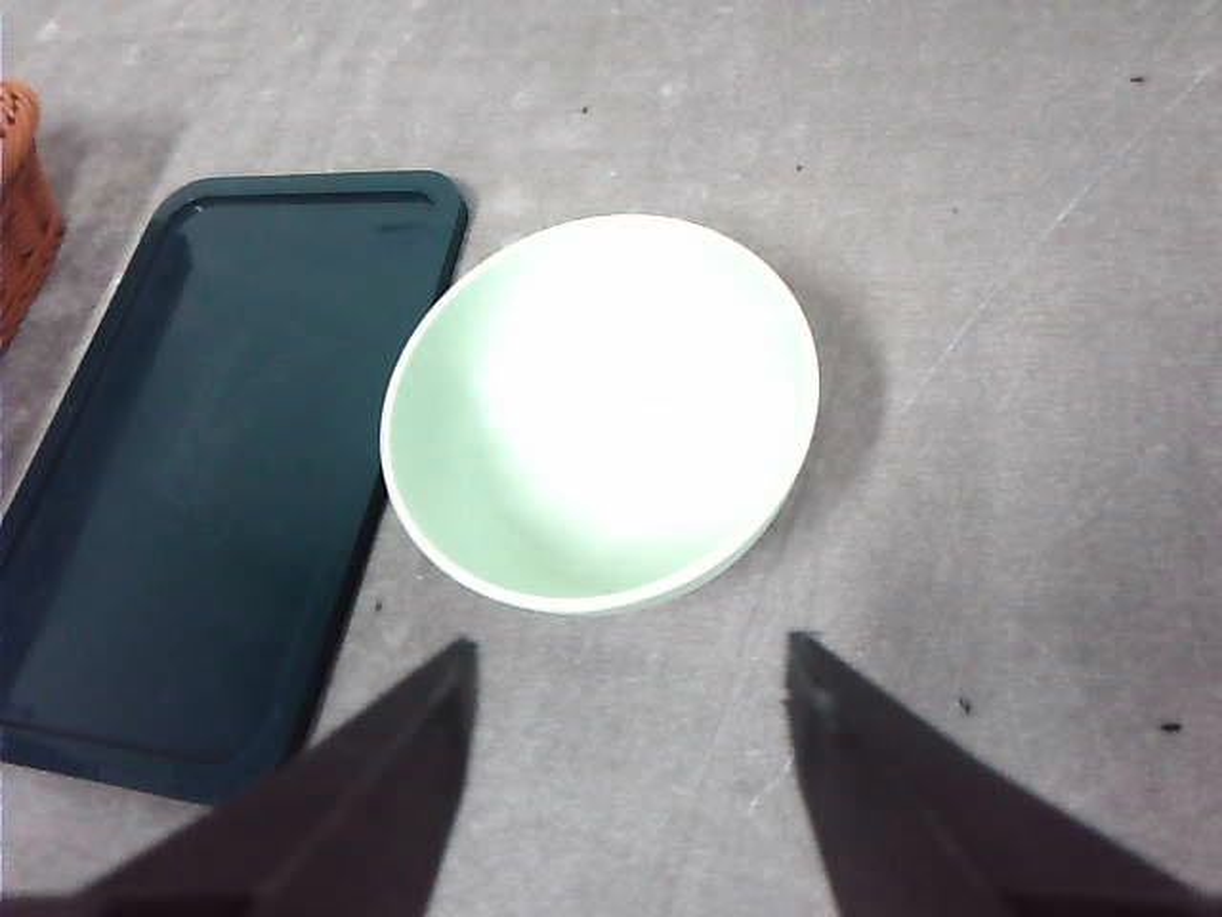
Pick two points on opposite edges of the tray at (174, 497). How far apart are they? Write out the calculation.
True size ≈ 26.8 cm
Opposite edges: (111, 784), (294, 176)
Size in pixels = √((294 − 111)² + (784 − 176)²) = 635 px
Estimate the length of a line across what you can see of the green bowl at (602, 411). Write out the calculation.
True size ≈ 13.9 cm
Opposite edges: (382, 463), (818, 364)
Size in pixels = √((818 − 382)² + (463 − 364)²) = 447 px
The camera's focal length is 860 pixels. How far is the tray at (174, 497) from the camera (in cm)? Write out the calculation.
Depth = focal length × true size ÷ size in pixels = 860 × 26.8 ÷ 635 = 36.3 cm
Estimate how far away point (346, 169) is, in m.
0.41
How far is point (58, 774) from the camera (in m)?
0.30
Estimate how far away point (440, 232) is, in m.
0.37
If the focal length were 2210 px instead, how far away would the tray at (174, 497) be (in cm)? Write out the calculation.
Depth = focal length × true size ÷ size in pixels = 2210 × 26.8 ÷ 635 = 93.3 cm
